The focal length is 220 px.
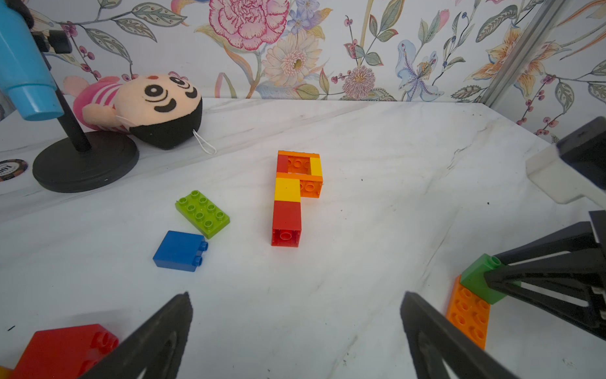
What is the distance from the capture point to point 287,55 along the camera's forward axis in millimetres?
498

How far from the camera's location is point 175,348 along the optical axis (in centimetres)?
8.5

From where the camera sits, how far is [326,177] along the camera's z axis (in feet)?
1.148

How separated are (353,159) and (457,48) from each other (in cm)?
49.5

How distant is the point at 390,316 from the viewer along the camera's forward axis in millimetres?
222

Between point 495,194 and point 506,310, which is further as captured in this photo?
point 495,194

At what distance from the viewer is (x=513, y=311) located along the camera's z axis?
244 mm

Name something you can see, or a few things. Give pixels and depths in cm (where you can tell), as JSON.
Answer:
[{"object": "red brick", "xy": [64, 350], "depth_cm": 14.7}, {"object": "green plate", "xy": [202, 214], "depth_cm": 25.5}, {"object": "black round stand", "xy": [85, 161], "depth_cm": 27.7}, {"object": "small green brick", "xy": [478, 280], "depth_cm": 22.4}, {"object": "plush doll", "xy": [150, 106], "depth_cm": 28.0}, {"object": "poker chip", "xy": [5, 170]}]

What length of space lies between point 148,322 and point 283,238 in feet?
0.575

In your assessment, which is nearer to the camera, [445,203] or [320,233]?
[320,233]

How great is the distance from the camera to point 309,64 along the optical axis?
52.4 cm

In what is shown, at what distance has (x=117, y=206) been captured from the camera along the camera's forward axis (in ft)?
0.855

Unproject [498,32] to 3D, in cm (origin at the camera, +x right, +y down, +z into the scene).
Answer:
(52.9, -39.8, 59.6)

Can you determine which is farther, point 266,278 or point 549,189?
point 266,278

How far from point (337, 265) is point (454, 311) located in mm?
117

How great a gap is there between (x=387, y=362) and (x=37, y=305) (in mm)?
304

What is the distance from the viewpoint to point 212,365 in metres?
0.177

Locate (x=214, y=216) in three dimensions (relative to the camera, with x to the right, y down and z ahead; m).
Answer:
(-0.106, 0.029, 0.260)
